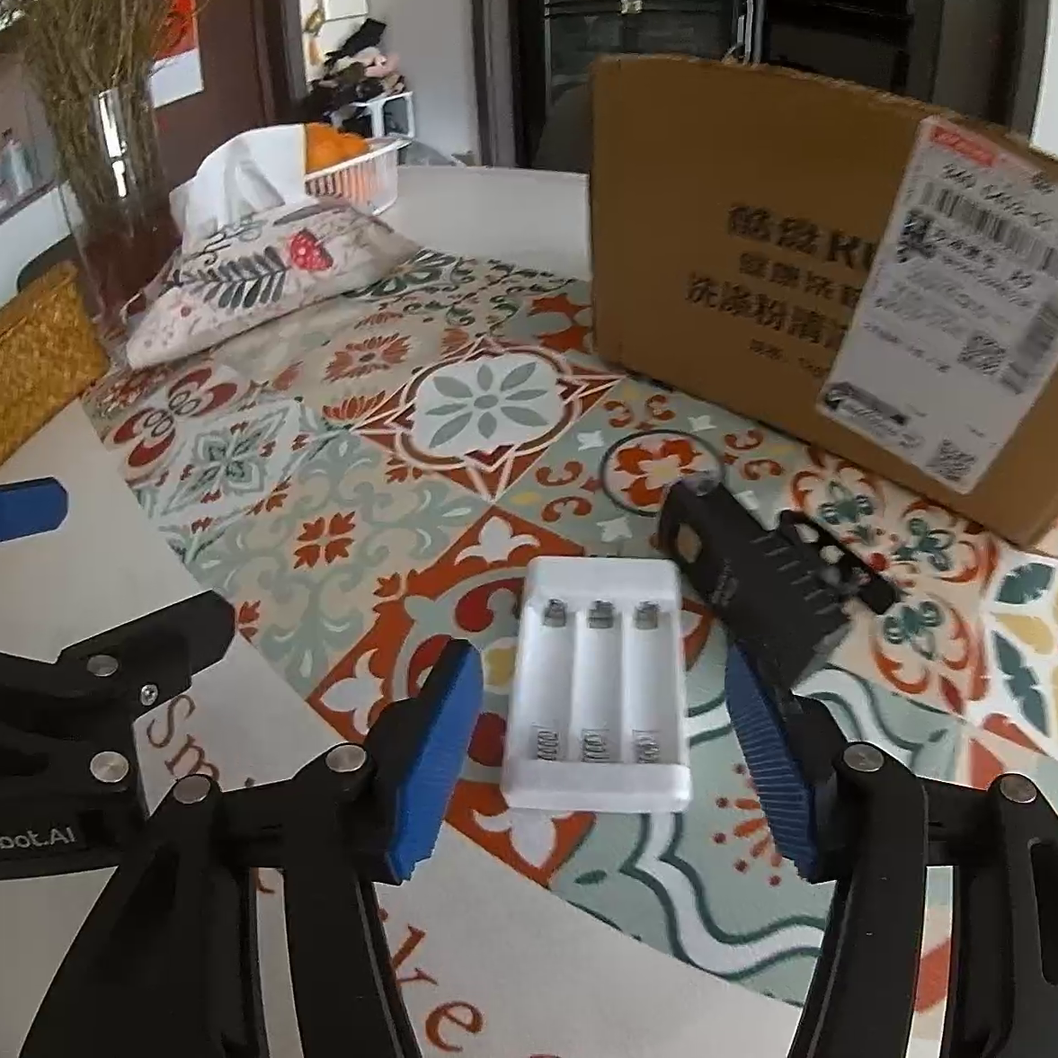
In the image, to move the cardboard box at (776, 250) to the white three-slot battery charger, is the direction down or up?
down
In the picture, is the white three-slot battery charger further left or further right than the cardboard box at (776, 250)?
left
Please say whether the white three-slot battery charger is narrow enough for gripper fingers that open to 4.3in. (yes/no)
yes
